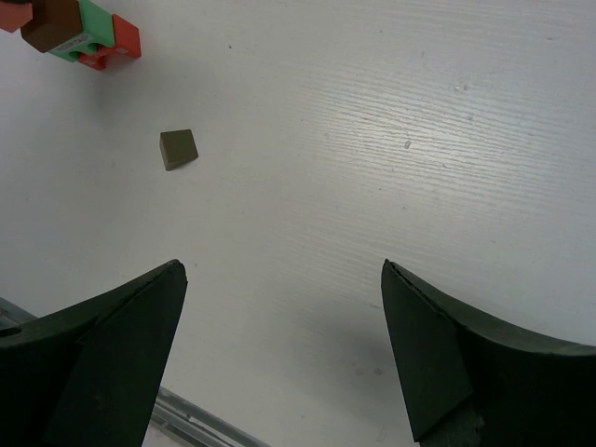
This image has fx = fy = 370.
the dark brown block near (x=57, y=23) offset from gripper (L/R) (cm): left by 19.5
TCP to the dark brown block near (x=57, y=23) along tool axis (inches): 9.4
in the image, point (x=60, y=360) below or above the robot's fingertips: below
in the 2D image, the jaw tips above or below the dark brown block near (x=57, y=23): below
